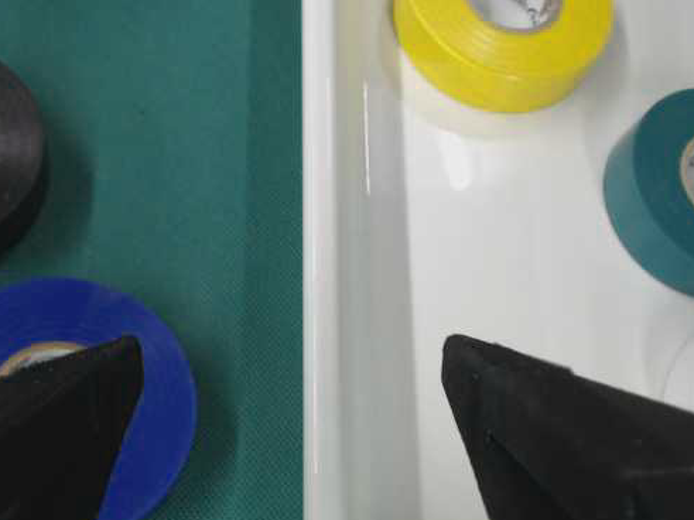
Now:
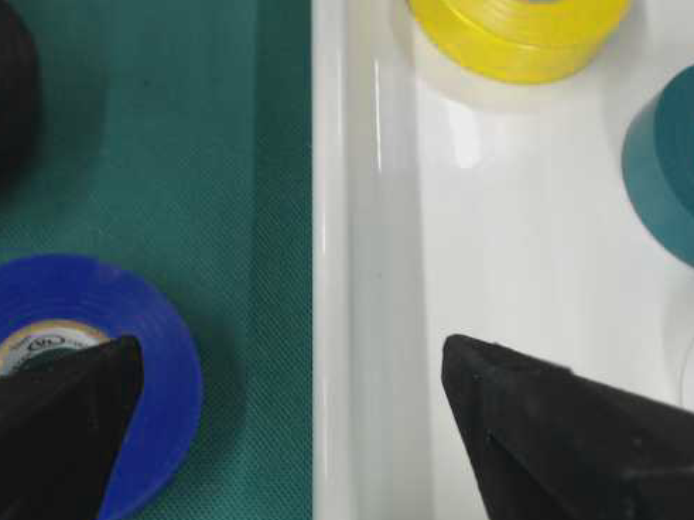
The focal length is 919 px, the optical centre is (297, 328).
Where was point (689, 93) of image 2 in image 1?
[666, 122]
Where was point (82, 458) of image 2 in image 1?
on the gripper
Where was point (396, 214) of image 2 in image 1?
[384, 238]
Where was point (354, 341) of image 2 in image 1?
[343, 361]
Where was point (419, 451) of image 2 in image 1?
[407, 468]
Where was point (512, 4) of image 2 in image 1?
[495, 36]
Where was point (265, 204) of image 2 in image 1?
[257, 229]
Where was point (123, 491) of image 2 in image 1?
[120, 507]
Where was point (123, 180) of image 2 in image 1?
[120, 206]
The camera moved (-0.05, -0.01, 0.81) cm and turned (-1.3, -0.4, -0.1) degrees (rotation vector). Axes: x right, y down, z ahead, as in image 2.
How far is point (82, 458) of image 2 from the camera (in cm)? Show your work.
Match in image 1: it moves with the camera, so can't triangulate
Depth by eye ≈ 13.3 cm
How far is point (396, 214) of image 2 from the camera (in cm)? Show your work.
Match in image 1: (384, 238)
Lens distortion: small
Without the rotation = (384, 238) rotated by (1.3, 0.4, 0.1) degrees = (391, 217)
Shift in x = 391 − 396 = -5 px, too small to triangulate
Depth by eye ≈ 28.8 cm
